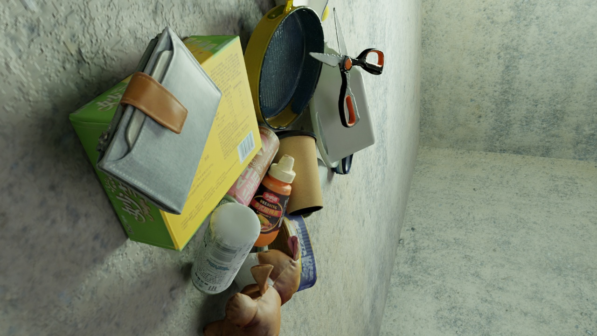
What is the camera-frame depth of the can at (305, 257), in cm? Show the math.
Edges: (284, 215), (309, 288)
Actual span parallel to the image plane ~ 13.9 cm
Span in pixels = sqrt((309 - 284)**2 + (288 - 215)**2) = 77 px
Focal length ~ 430 px
Depth = focal length * actual span / span in pixels = 430 * 13.9 / 77 = 77.6 cm
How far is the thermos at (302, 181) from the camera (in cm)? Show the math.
Edges: (292, 130), (302, 216)
Actual span parallel to the image plane ~ 14.5 cm
Span in pixels = sqrt((302 - 292)**2 + (216 - 130)**2) = 87 px
Depth = focal length * actual span / span in pixels = 430 * 14.5 / 87 = 71.7 cm
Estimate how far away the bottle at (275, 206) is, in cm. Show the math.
Edges: (284, 154), (255, 246)
Actual span parallel to the image plane ~ 15.1 cm
Span in pixels = sqrt((284 - 255)**2 + (246 - 154)**2) = 96 px
Depth = focal length * actual span / span in pixels = 430 * 15.1 / 96 = 67.6 cm
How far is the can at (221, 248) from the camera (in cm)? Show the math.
Edges: (243, 204), (208, 294)
Actual span parallel to the image plane ~ 11.9 cm
Span in pixels = sqrt((243 - 208)**2 + (294 - 204)**2) = 97 px
Depth = focal length * actual span / span in pixels = 430 * 11.9 / 97 = 52.8 cm
